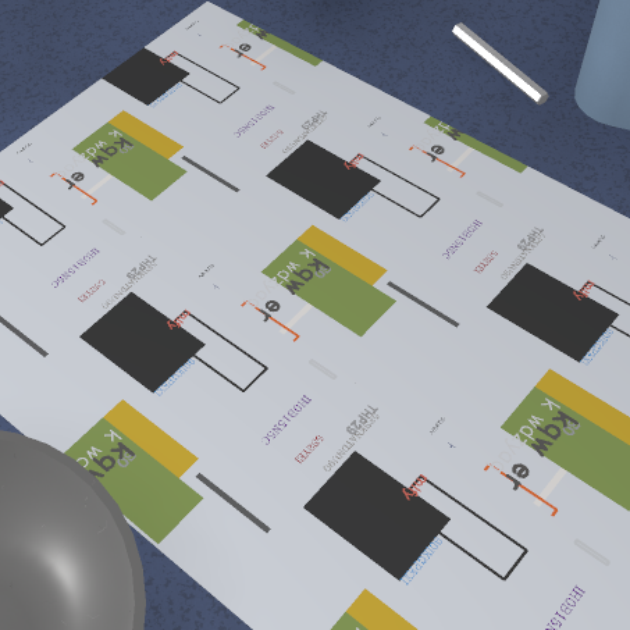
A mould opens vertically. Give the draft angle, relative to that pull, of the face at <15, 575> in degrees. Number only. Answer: 90
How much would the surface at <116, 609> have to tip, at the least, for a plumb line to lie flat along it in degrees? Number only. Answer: 36
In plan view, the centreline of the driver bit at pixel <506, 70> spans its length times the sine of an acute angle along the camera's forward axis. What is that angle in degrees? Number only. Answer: 56
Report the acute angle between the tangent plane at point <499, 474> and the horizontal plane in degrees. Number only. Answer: 0
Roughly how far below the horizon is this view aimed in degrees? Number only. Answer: 53
